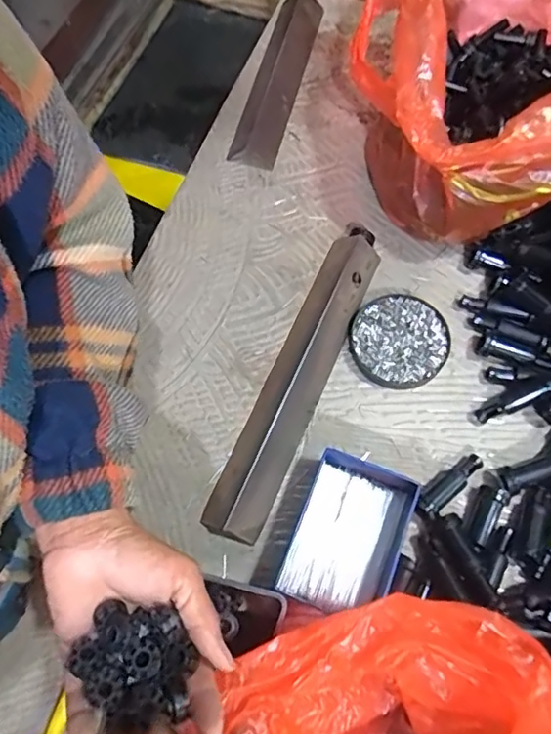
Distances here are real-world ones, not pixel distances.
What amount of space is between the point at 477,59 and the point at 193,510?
52.6 centimetres

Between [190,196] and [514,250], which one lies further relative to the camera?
[190,196]

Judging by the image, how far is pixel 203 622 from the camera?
11.92 inches

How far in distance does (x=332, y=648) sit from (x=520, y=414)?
0.869ft

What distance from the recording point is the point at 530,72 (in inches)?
20.67

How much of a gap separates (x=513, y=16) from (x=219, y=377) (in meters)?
0.48

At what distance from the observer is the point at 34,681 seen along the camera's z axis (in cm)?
40.2

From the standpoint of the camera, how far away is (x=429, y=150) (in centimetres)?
42.5

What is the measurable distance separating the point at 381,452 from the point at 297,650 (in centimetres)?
18.5

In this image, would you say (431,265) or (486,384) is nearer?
(486,384)

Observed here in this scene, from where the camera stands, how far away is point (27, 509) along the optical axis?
305 mm

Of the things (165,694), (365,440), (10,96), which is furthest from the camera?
(365,440)

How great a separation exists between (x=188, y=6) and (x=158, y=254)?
201.1 cm

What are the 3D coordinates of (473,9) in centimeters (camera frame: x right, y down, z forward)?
(21.3, -38.6, 59.3)

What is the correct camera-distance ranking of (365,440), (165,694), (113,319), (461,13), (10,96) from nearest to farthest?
1. (10,96)
2. (165,694)
3. (113,319)
4. (365,440)
5. (461,13)

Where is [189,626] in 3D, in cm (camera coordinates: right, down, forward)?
(-4.8, 14.4, 30.6)

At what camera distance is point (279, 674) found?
0.32 m

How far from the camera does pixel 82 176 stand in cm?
32.7

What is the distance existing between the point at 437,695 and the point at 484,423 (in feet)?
0.74

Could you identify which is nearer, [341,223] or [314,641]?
[314,641]

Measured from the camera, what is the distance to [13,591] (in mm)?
356

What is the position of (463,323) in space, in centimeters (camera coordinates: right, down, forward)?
(17.1, -4.0, 50.1)

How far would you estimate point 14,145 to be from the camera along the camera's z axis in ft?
0.86
